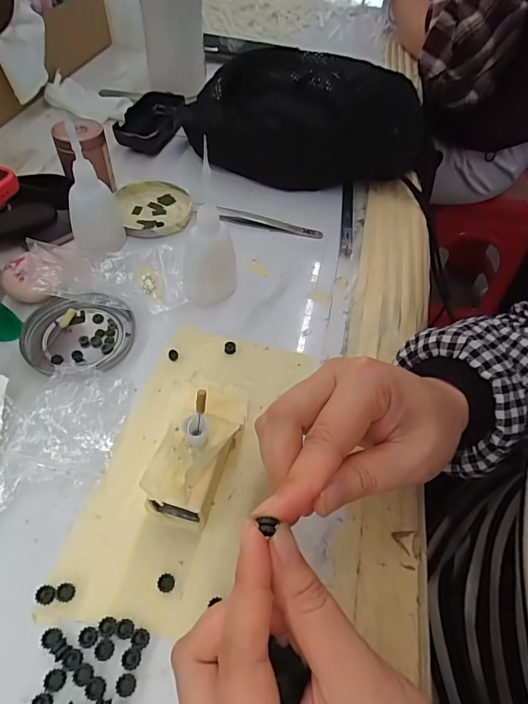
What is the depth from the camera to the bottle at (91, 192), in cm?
33.9
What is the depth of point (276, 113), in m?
0.396
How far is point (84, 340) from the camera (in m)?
0.312
